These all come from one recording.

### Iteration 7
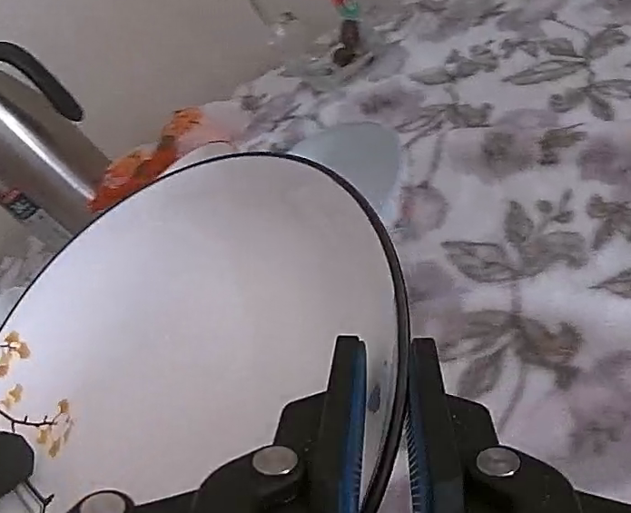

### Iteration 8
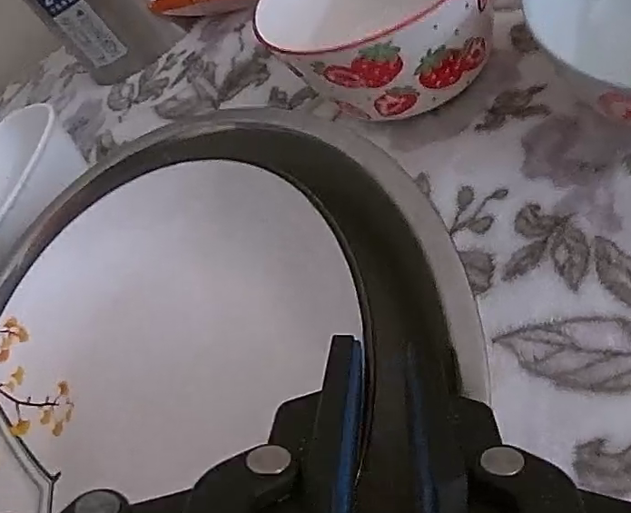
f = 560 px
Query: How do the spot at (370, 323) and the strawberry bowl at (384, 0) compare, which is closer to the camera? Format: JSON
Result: {"answer": "spot at (370, 323)"}
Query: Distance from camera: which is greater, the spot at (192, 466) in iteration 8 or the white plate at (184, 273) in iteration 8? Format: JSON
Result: {"answer": "white plate at (184, 273) in iteration 8"}
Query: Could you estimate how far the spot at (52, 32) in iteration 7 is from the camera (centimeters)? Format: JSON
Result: {"answer_cm": 59.3}
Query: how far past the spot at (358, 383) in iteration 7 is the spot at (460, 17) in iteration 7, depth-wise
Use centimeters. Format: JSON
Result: {"answer_cm": 34.5}
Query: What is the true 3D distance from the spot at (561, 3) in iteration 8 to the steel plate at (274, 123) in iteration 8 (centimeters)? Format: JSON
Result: {"answer_cm": 12.2}
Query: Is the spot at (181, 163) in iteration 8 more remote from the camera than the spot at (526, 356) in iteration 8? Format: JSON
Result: {"answer": true}
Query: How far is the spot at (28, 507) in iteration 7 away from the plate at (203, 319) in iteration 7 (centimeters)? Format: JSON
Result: {"answer_cm": 9.9}
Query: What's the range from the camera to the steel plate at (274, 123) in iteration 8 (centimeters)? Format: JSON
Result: {"answer_cm": 18.3}
